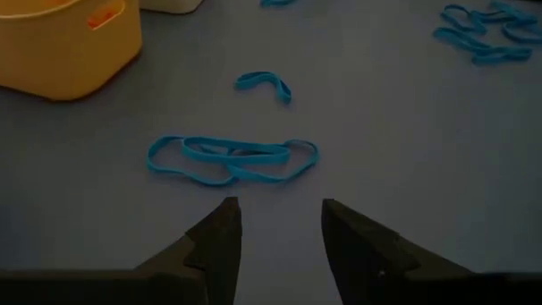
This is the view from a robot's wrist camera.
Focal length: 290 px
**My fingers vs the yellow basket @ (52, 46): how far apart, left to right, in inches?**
Looks like 6.4 in to the left.

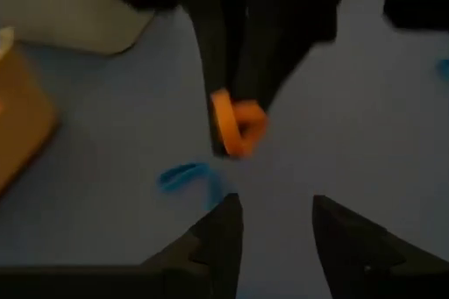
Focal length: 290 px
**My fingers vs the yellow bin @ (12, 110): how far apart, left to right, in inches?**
Looks like 7.2 in to the left.

